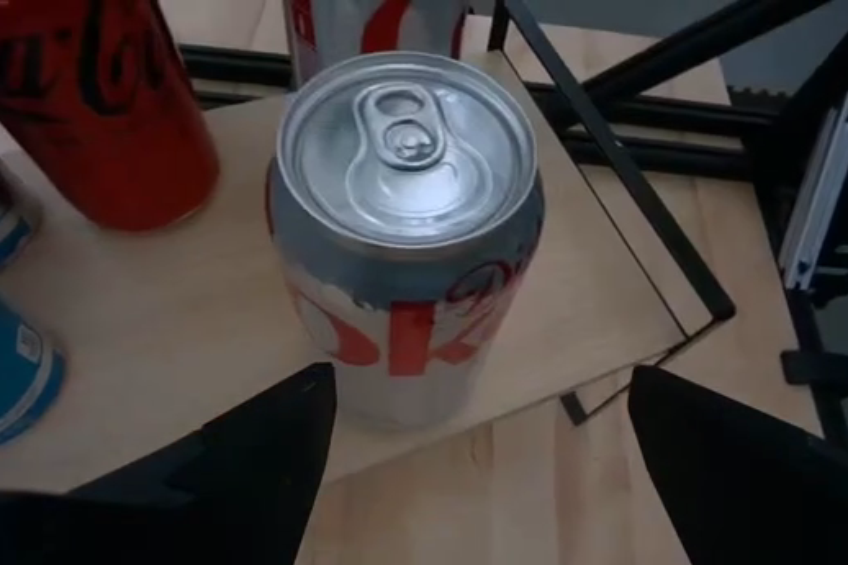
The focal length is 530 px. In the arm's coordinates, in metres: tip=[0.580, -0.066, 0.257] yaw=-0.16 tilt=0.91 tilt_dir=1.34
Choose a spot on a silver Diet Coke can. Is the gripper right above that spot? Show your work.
Silver Diet Coke can: at (403, 230)
Going straight down, the gripper lands at: (418, 549)
Error right in the image ≈ -0.019 m
Error up in the image ≈ 0.020 m
Image right, in the arm's axes = (cos(yaw), sin(yaw)) = (cos(-0.16), sin(-0.16)) = (0.987, -0.159)
Image up, in the arm's axes = (-sin(yaw), cos(yaw)) = (0.159, 0.987)
Move = error right · image right + error up · image up = -0.019 · (0.987, -0.159) + 0.020 · (0.159, 0.987) = (-0.016, 0.023) m
Target = tip + move = (0.580, -0.066) + (-0.016, 0.023) = (0.564, -0.043) m
Length of the move = √((-0.016)² + 0.023²) = 0.028 m
Lined up (within 0.02 m)? 0.028 ≥ 0.02, so no
